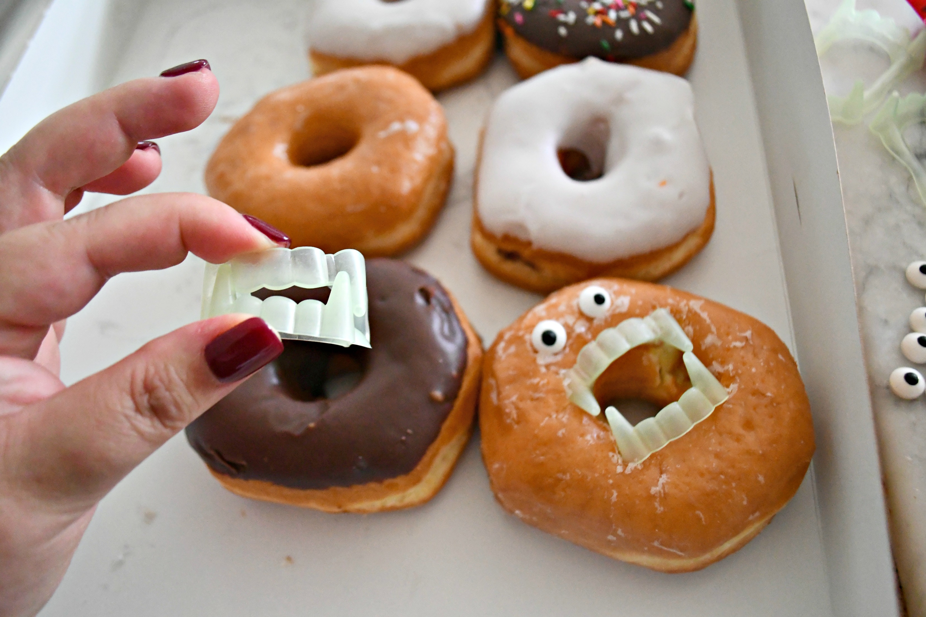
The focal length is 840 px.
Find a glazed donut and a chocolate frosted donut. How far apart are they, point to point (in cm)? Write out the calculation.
Glazed donut: at (651, 459), depth ≈ 23.0 cm
Chocolate frosted donut: at (353, 406), depth ≈ 24.6 cm
Offset in the image plane ≈ 8.5 cm
Depth offset = 24.6 - 23.0 = 1.6 cm
Distance = √(offset in the image plane² + depth offset²) = √(8.5² + 1.6²) = 8.6 cm
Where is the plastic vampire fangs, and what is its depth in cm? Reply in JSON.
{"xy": [294, 274], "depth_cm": 18.6}
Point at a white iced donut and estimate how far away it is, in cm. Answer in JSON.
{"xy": [604, 181], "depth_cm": 27.9}
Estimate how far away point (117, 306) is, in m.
0.321
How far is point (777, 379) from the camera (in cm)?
23.5
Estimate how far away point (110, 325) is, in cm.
31.8
